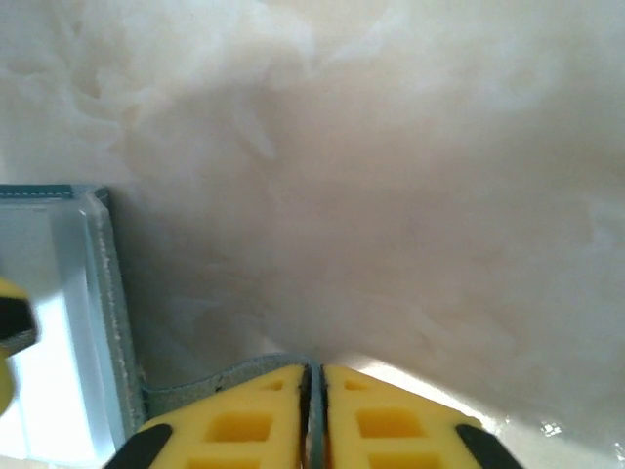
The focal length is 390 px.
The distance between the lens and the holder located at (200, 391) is 13 cm.
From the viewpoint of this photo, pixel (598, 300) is 8 cm away.
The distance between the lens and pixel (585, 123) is 7 cm.
